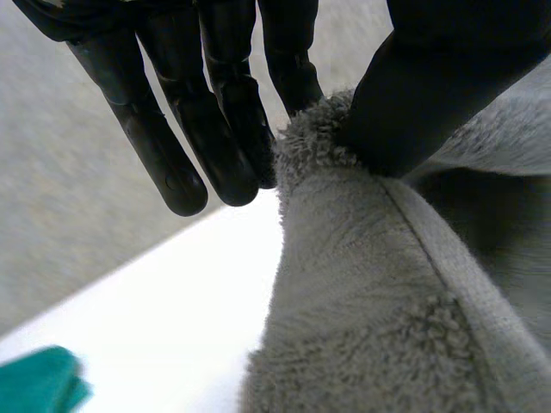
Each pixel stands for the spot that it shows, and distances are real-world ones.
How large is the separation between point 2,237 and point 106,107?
279 millimetres

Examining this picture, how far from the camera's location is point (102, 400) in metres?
0.318

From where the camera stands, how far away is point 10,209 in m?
0.555

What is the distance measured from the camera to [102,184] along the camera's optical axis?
61.7 cm

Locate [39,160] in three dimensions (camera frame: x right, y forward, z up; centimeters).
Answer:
(-40.0, 56.5, 8.3)

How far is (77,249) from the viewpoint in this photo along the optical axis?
61.2cm

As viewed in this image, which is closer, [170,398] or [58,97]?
[170,398]

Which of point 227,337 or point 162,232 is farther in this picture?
point 162,232

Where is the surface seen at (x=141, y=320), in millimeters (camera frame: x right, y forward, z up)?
(-172, 430, -142)

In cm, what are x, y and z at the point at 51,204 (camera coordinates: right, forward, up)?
(-39.1, 58.2, 0.9)

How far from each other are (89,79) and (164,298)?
40.8 cm

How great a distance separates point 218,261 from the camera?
1.623 ft

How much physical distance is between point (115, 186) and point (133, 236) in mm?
102

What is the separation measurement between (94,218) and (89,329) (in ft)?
0.753

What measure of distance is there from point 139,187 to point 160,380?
16.65 inches

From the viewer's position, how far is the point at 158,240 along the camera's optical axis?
2.240ft

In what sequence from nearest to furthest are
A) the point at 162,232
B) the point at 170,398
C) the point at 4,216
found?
the point at 170,398 < the point at 4,216 < the point at 162,232

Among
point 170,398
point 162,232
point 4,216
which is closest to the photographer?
point 170,398

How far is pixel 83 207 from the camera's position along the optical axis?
0.608 meters

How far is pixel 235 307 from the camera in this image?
37.6 centimetres

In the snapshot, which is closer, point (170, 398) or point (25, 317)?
point (170, 398)

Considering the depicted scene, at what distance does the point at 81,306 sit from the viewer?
0.554 metres

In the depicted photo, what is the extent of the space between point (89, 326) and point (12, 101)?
379mm
